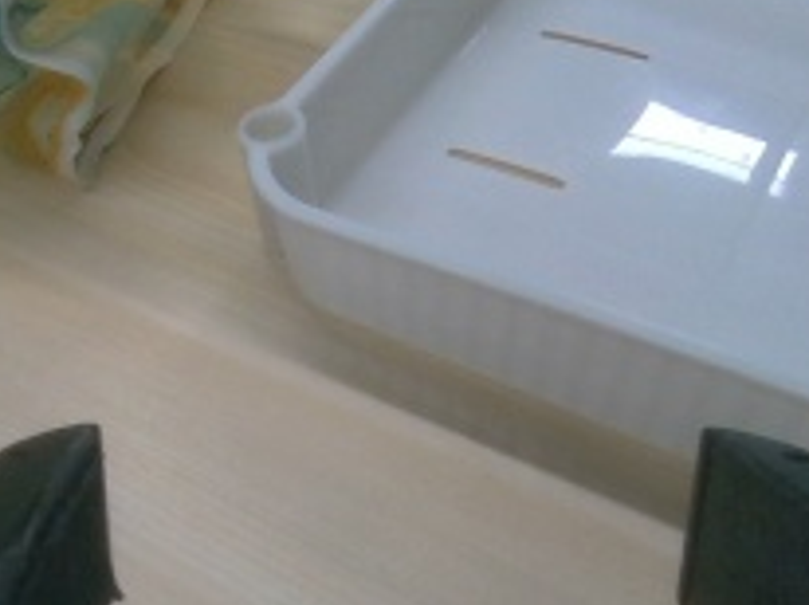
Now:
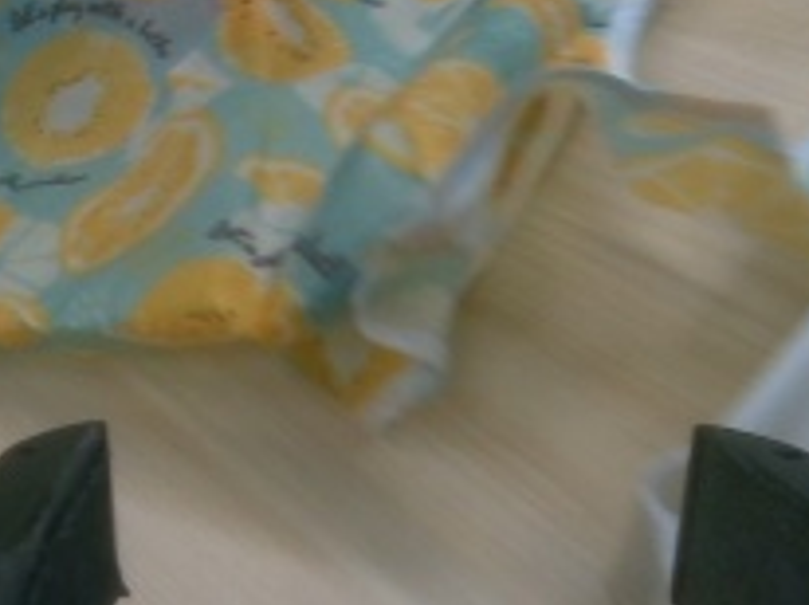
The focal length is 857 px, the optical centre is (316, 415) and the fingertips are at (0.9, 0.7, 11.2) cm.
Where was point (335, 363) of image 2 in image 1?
[37, 132]
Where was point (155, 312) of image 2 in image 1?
out of view
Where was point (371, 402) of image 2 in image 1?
[62, 148]
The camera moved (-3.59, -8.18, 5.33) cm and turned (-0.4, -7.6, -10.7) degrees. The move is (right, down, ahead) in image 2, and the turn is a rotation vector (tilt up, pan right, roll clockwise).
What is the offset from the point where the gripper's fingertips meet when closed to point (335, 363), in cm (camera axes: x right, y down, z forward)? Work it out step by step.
Match in image 1: (37, 132)
Lens distortion: small
Without the rotation = (37, 132) rotated by (0.4, 7.6, 10.7) degrees = (213, 98)
Parallax in y = 98 - 363 = -265 px
Pixels from centre = 98 - 415 = -317 px
Depth = (focal length * move down - pixels from centre * move ahead) / parallax = (857 * (-8.18) - (-317) * 5.33) / (-265) = (-7010.26 - (-1689.61)) / (-265) = -5320.65 / (-265) = 20.1 cm
Right of the camera = (x - centre x) * depth / focal length = (335 - 316) * 20.1 / 857 = 0.4 cm
Down from the camera = (y - centre y) * depth / focal length = (363 - 415) * 20.1 / 857 = -1.2 cm
Offset = (right, down, depth) - fingertips = (0.4, -1.2, 20.1) - (0.9, 0.7, 11.2) = (-0.5, -1.9, 8.9) cm
Between the fingers? no
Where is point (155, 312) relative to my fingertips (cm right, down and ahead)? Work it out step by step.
Match in image 1: out of view, so can't triangulate
Estimated depth: about 18.9 cm
Right of the camera = (x - centre x) * depth / focal length = (155 - 316) * 18.9 / 857 = -3.6 cm
Down from the camera = (y - centre y) * depth / focal length = (312 - 415) * 18.9 / 857 = -2.3 cm
Offset = (right, down, depth) - fingertips = (-3.6, -2.3, 18.9) - (0.9, 0.7, 11.2) = (-4.5, -3.0, 7.7) cm
Between the fingers? no
